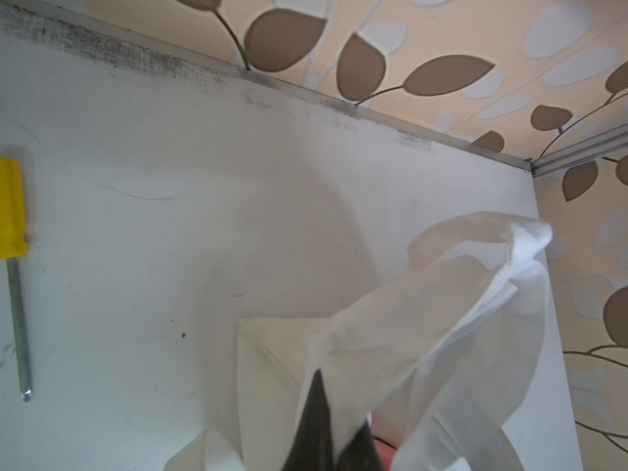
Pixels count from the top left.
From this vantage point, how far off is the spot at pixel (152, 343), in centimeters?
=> Around 23.6cm.
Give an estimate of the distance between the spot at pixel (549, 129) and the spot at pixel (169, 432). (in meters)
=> Around 0.700m.
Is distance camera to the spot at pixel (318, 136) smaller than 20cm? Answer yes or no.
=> No.
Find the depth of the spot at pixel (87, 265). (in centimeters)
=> Around 22.8cm.
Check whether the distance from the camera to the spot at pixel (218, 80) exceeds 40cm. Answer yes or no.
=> No.
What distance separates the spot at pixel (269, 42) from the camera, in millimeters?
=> Around 298mm.
